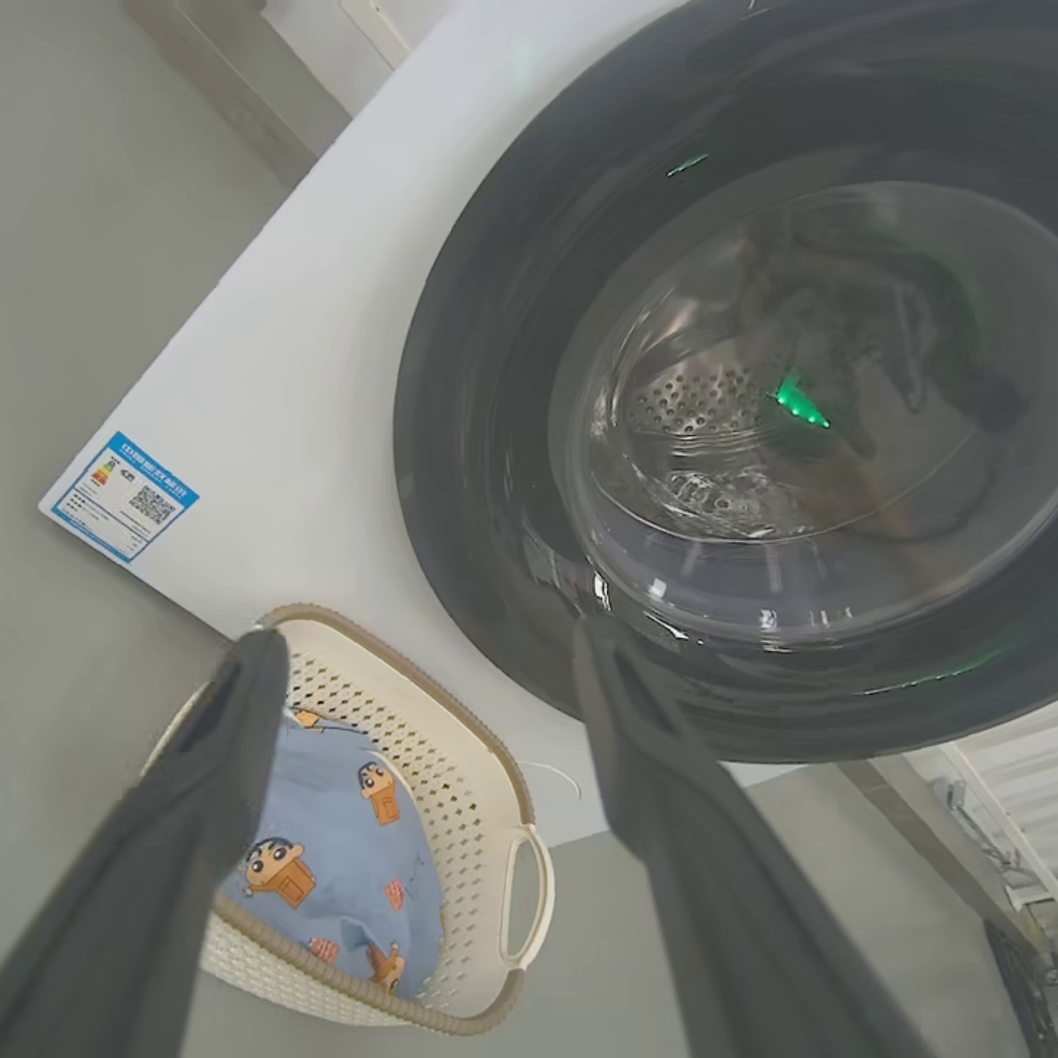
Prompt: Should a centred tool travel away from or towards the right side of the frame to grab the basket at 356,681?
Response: Away from.

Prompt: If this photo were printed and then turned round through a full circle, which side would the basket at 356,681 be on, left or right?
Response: Left.

